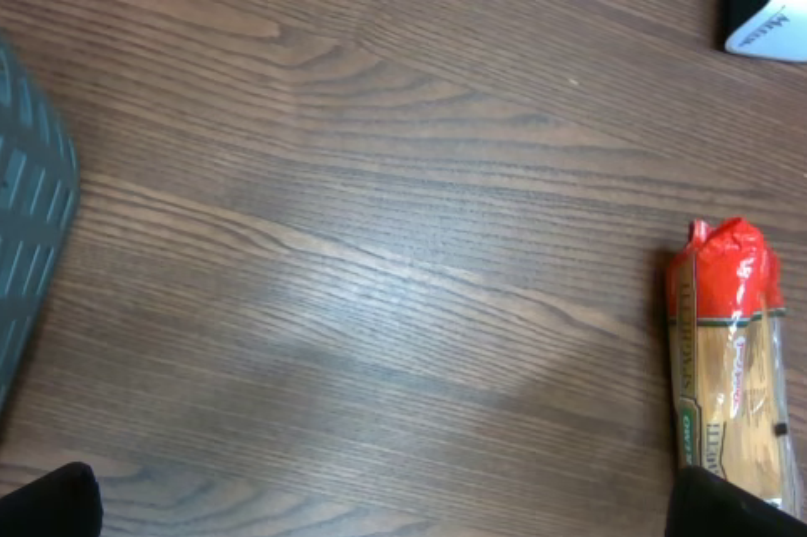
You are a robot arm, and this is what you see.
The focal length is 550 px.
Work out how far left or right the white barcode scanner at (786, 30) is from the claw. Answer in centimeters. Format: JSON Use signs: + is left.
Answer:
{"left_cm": -27.9}
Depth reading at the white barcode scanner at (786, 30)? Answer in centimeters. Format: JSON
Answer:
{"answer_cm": 36.8}
